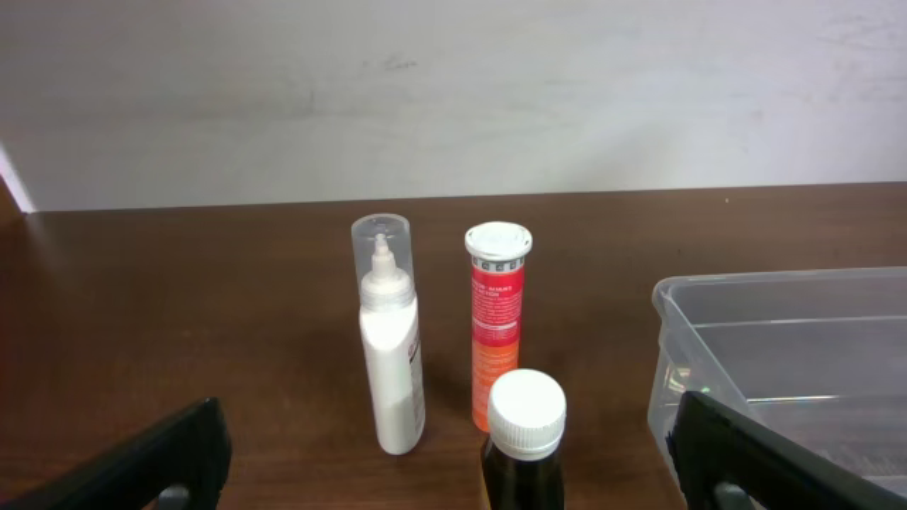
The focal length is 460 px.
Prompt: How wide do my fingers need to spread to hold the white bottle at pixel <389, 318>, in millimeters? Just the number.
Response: 29

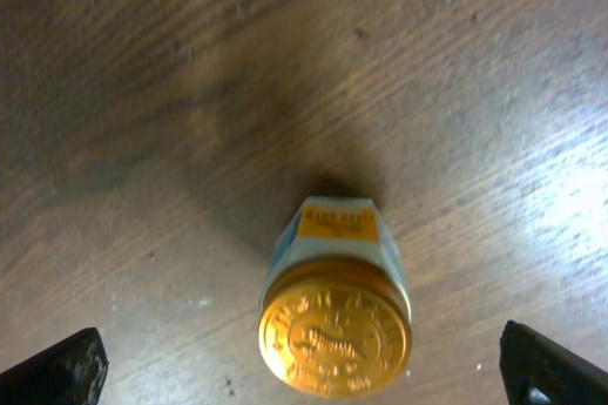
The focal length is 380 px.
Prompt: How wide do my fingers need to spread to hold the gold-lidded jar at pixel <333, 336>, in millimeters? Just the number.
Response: 36

